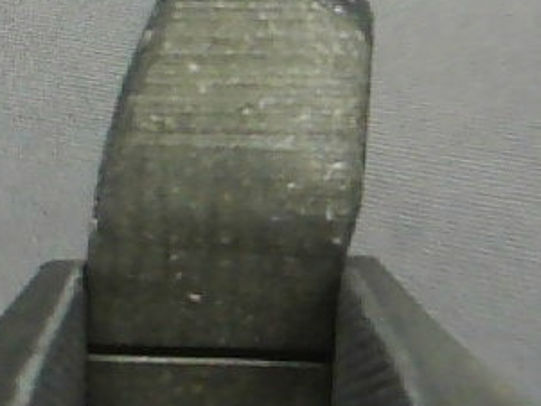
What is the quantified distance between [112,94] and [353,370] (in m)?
0.276

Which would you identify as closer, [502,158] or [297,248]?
[297,248]

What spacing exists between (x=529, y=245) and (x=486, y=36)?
0.100 metres

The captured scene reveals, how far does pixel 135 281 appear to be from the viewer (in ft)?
0.372

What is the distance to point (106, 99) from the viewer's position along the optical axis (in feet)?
1.197

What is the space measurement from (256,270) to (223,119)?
0.066ft

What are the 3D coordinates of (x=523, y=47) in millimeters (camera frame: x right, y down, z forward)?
(107, -66, 382)

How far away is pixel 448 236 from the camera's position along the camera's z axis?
336 millimetres

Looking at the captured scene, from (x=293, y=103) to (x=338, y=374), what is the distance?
35 mm

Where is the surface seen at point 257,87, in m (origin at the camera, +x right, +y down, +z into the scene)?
(-0.002, -0.014, 0.108)

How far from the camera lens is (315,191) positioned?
0.367 feet

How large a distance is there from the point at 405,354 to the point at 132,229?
37 mm

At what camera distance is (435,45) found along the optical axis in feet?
1.254

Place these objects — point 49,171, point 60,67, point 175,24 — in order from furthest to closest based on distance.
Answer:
point 60,67 → point 49,171 → point 175,24

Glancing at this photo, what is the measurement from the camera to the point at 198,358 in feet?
0.387

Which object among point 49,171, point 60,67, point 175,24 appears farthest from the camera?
point 60,67

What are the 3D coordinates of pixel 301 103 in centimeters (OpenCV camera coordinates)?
(0.4, -1.2, 10.9)

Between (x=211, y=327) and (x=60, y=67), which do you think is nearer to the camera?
(x=211, y=327)

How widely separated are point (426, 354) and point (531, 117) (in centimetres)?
28.7

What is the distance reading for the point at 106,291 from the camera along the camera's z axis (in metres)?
0.113

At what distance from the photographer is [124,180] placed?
0.358 feet

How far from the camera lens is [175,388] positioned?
0.388ft

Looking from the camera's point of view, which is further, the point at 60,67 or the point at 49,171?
the point at 60,67
